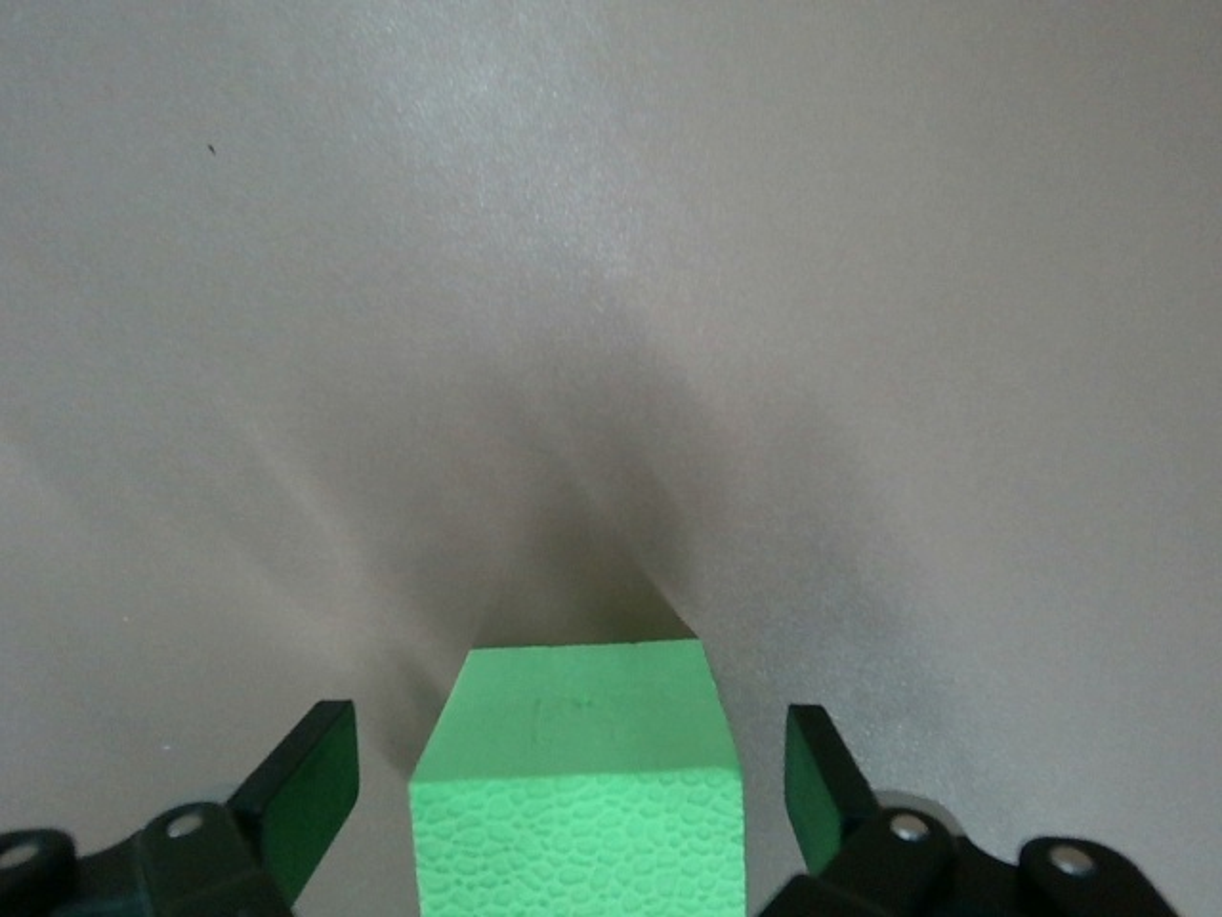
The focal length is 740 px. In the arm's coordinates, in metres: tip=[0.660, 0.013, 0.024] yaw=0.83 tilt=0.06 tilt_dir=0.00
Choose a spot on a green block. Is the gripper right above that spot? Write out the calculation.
Green block: pixel (575, 788)
Where the gripper would land: (570, 746)
Error right in the picture ≈ 0.002 m
Error up in the picture ≈ 0.010 m, after correcting for the viewing angle (in raw pixels, the point is below the landing spot)
Picture right, in the arm's axes = (cos(yaw), sin(yaw)) = (cos(0.83), sin(0.83)) = (0.675, 0.738)
Picture up, in the arm's axes = (-sin(yaw), cos(yaw)) = (-0.738, 0.675)
Move = error right * picture right + error up * picture up = 0.002 * (0.675, 0.738) + 0.010 * (-0.738, 0.675) = (-0.006, 0.008) m
New position = tip + move = (0.660, 0.013) + (-0.006, 0.008) = (0.654, 0.021) m
Length of the move = sqrt((-0.006)^2 + 0.008^2) = 0.010 m
Lined up (within 0.02 m)? 0.010 < 0.02, so yes
